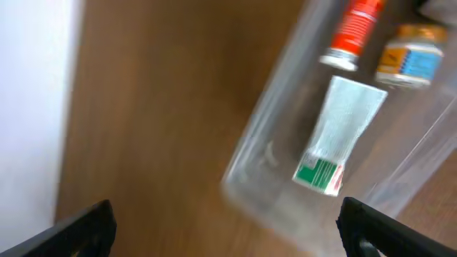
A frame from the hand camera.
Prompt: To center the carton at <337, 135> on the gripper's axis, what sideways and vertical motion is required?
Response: Right: 113 mm, down: 41 mm.

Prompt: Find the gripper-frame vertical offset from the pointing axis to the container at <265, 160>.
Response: Down: 102 mm.

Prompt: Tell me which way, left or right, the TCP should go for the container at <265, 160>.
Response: Right.

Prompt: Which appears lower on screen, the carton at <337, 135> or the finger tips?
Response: The finger tips.

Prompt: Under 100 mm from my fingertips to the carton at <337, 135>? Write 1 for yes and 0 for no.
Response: 0

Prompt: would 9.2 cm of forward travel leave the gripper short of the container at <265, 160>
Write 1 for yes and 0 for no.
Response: 1

